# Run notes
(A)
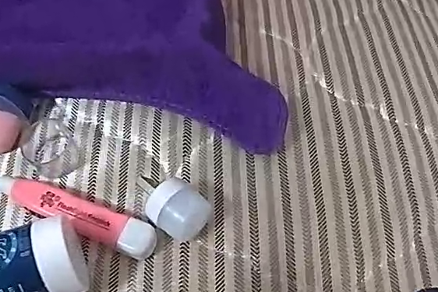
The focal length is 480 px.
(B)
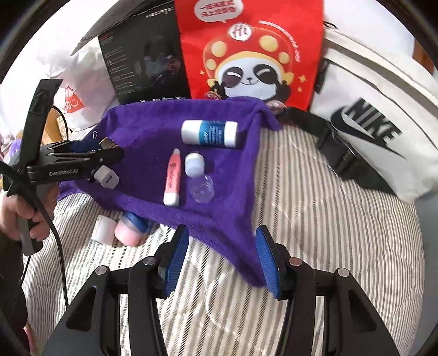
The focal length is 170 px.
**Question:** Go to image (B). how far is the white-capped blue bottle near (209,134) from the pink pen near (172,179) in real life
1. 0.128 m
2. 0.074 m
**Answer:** 2

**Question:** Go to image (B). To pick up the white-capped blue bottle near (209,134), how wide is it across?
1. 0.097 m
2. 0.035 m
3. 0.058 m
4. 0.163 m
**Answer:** 2

